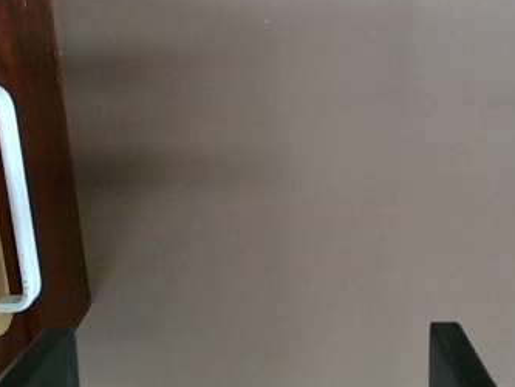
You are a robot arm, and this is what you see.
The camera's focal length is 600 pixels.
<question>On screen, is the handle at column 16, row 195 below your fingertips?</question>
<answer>No.</answer>
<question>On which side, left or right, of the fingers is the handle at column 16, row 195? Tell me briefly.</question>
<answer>Confirmed: left.</answer>
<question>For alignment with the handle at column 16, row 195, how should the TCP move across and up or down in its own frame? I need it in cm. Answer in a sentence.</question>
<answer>It's 18.0 cm left and 4.6 cm down in the gripper's frame.</answer>
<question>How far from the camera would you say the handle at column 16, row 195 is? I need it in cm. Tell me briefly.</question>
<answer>Roughly 41.8 cm from the viewpoint.</answer>
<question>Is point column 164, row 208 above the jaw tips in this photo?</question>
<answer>Yes.</answer>
